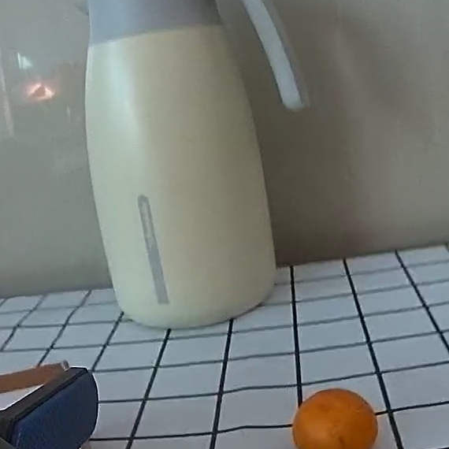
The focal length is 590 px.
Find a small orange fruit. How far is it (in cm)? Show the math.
Location: (335, 425)
Opposite edges: (292, 429), (377, 429)
Apparent size = 377 - 292 = 85 px
True size: about 3.9 cm
Distance = focal length * true size / apparent size = 590 * 3.9 / 85 = 27.1 cm
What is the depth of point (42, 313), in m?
0.490
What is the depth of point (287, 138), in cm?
53.9
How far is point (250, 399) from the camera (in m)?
0.333
